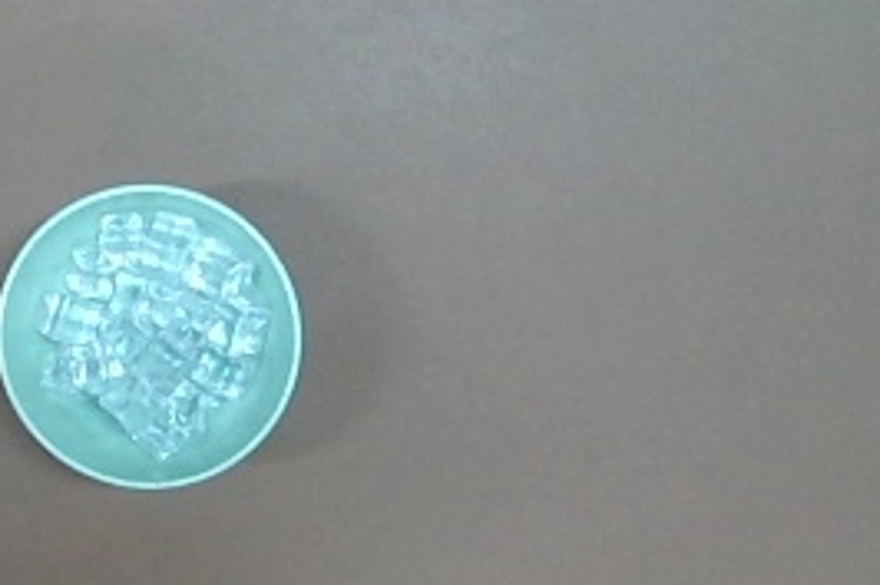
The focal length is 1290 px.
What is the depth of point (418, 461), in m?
0.623
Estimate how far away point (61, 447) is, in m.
0.576
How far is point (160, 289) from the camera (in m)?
0.579
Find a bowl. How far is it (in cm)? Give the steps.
Position in the image: (71, 424)
Opposite edges: (150, 186), (150, 487)
Span in the image = 487 - 186 = 301 px
Actual span: about 13.3 cm
Depth = focal length * actual span / span in the image = 1290 * 13.3 / 301 = 57.0 cm
